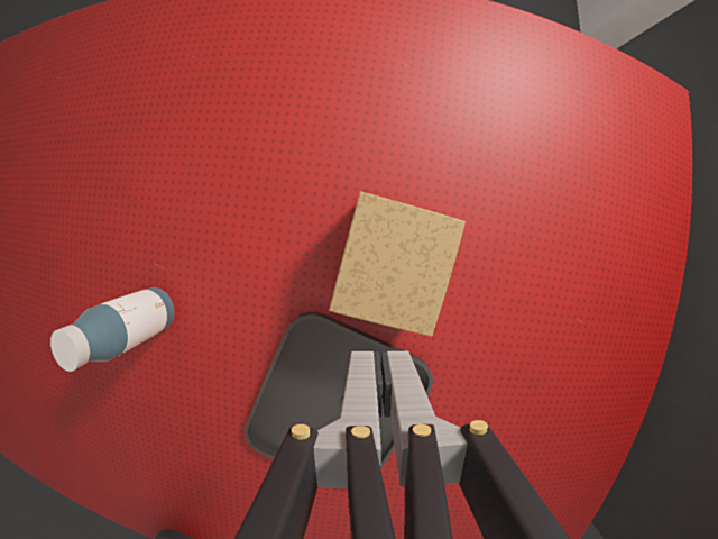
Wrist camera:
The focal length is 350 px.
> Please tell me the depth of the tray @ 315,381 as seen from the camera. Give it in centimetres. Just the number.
31.1
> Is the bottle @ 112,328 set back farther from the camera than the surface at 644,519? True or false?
False.
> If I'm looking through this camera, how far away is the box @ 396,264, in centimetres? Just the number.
22.7
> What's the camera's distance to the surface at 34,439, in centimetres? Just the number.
33.7
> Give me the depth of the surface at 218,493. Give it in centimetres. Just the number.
33.5
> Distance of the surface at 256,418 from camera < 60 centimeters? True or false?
True.
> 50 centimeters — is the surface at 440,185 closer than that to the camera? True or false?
True.
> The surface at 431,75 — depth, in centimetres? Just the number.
27.8
